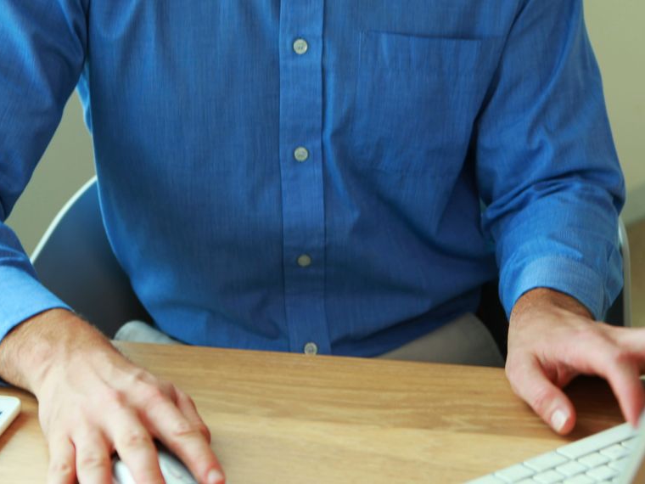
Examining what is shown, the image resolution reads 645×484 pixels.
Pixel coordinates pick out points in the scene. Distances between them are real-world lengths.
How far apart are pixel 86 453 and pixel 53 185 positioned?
5.11 ft

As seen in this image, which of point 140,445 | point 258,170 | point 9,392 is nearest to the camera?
point 140,445

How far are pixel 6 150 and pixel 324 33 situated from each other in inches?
14.1

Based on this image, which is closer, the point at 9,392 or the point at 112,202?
the point at 9,392

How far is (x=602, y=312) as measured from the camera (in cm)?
101

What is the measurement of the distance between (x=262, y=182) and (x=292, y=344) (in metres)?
0.20

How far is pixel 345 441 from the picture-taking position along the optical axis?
0.74 m

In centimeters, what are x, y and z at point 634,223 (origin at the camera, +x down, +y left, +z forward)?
(-6, -100, 322)

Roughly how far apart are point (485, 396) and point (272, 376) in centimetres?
17

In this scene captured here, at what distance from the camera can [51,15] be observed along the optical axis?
3.46 ft

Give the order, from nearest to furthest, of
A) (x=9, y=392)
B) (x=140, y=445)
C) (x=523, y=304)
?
(x=140, y=445) < (x=9, y=392) < (x=523, y=304)

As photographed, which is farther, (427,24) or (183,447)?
(427,24)

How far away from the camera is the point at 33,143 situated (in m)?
1.06

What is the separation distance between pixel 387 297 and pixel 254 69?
318 mm

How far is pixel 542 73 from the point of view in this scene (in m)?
1.17

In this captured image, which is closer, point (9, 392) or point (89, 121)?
point (9, 392)

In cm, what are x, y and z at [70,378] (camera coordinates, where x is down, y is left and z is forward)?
(10, 19, 77)

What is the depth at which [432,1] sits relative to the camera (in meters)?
1.14

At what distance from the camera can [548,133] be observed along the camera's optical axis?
3.78 ft

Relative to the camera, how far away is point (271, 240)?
46.1 inches

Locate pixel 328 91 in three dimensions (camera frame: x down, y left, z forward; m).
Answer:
(-0.17, -0.01, 1.12)

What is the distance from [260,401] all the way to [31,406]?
7.0 inches

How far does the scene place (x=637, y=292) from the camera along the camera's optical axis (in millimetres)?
2848
